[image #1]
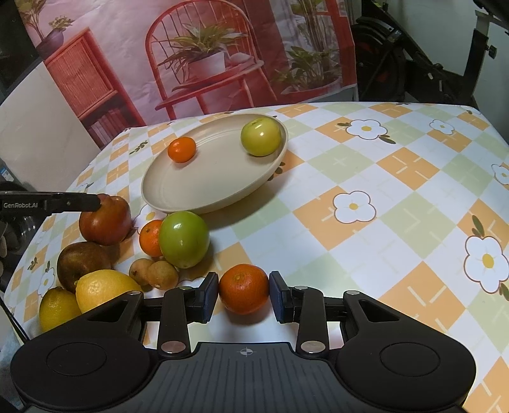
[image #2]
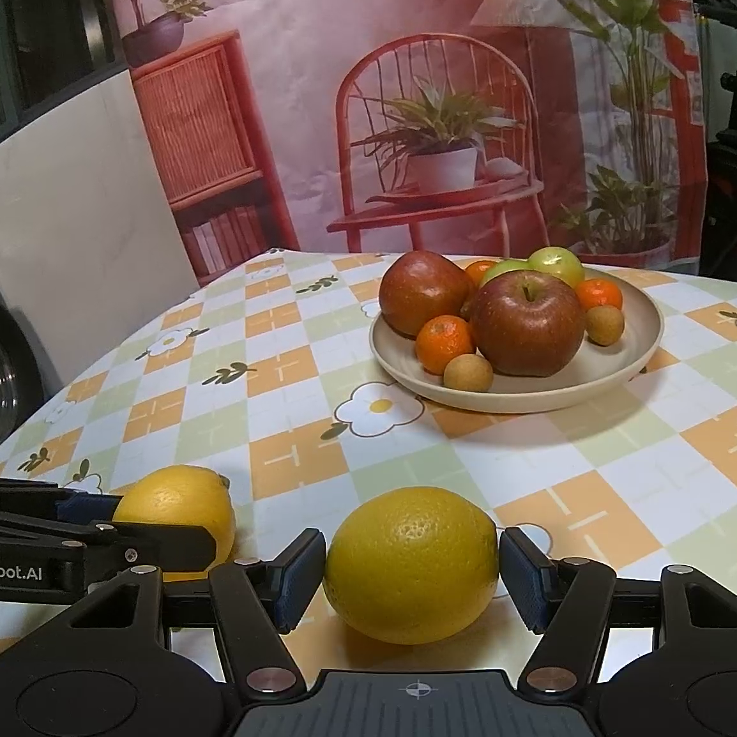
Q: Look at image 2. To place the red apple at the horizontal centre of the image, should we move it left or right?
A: left
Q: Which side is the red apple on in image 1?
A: left
